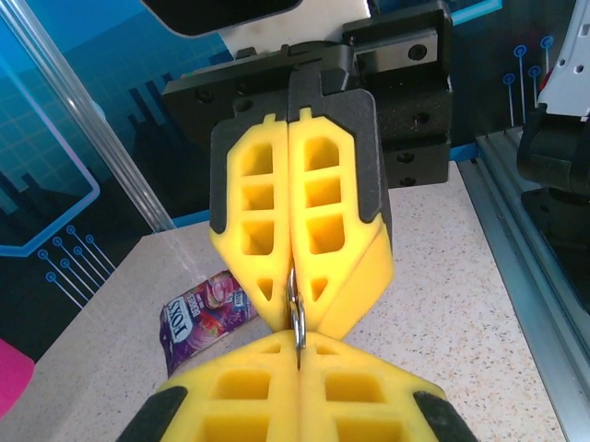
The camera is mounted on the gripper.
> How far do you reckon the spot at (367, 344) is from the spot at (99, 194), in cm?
~65.8cm
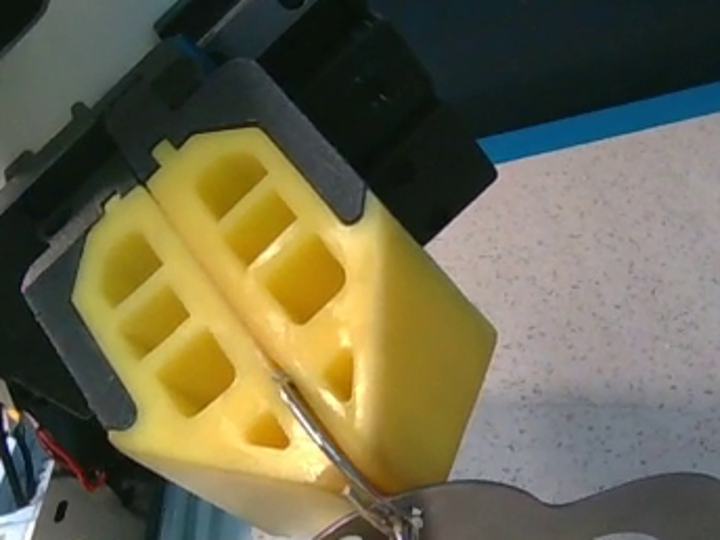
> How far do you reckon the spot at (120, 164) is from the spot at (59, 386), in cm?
~4.9cm
